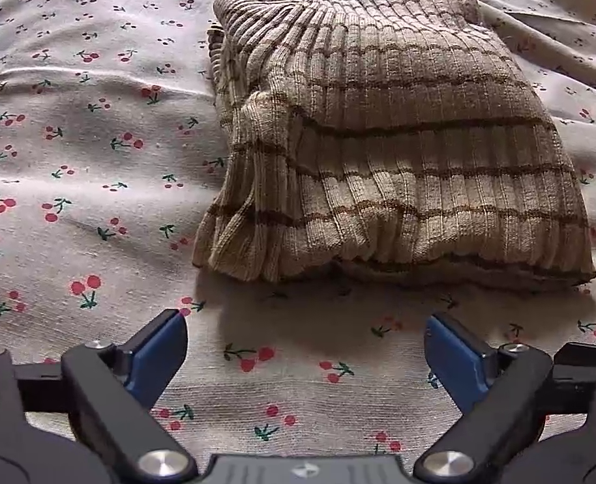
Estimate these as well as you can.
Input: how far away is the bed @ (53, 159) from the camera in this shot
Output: 25.1 centimeters
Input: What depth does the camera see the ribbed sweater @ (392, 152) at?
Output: 22.4 centimeters
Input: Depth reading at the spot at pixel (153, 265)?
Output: 21.0 centimeters
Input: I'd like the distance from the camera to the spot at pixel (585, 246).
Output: 20.6 centimeters
